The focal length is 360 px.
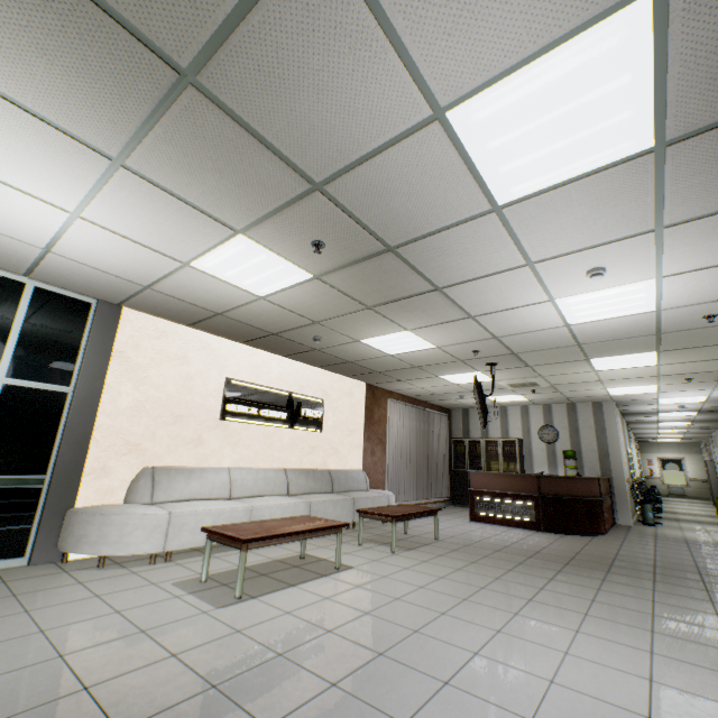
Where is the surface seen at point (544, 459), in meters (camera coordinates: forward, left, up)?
(11.03, -5.71, -3.09)

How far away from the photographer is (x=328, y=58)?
1837mm

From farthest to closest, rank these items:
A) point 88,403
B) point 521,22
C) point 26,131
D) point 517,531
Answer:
point 517,531, point 88,403, point 26,131, point 521,22

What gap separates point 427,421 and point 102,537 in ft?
30.1

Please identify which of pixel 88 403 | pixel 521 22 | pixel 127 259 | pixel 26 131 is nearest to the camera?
pixel 521 22

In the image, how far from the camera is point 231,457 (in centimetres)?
621

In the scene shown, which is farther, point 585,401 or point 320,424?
point 585,401

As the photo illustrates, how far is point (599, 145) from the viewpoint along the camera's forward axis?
225cm

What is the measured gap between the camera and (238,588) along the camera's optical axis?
3.43 metres

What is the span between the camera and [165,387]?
217 inches

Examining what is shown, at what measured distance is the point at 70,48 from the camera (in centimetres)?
185

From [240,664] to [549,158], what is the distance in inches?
153

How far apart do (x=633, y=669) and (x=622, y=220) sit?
131 inches

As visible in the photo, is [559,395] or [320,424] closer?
[320,424]

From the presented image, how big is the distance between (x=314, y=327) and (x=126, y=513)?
3.39m

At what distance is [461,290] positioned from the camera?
420 cm

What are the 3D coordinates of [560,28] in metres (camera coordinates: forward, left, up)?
(1.66, -0.93, 1.53)

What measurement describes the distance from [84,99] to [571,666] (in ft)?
15.9

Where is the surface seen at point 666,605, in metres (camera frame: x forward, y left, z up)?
(3.79, -3.25, -2.60)

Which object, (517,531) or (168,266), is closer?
(168,266)

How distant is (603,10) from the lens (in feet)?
5.22

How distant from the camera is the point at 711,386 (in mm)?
8117

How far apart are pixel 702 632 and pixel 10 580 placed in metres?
6.56
